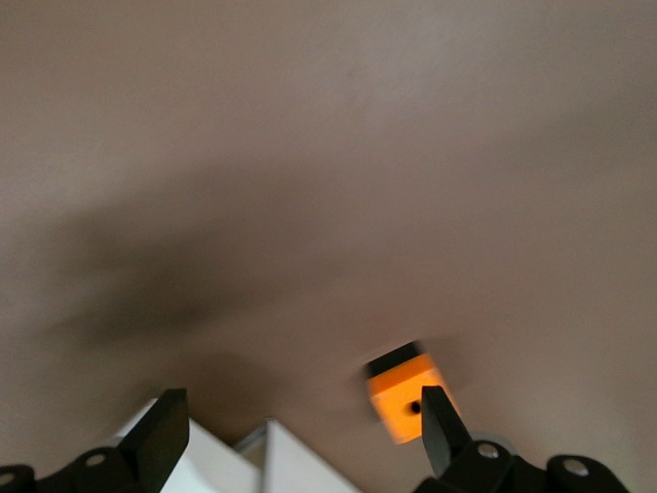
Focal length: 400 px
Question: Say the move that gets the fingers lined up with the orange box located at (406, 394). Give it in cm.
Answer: 9.7cm to the right / 13.6cm down

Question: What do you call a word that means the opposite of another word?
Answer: A word with the opposite meaning is called an antonym.

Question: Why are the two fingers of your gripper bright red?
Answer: They aren't red; the gripper fingers in view are black.

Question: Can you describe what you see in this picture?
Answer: A small orange and black block sits on a plain brownish surface near one of two black gripper fingers, with part of a white object at the bottom edge and a soft shadow to the left.

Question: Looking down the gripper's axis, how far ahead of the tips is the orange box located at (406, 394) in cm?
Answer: Approx. 26.5cm

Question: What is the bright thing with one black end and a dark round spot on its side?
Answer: A small orange and black block

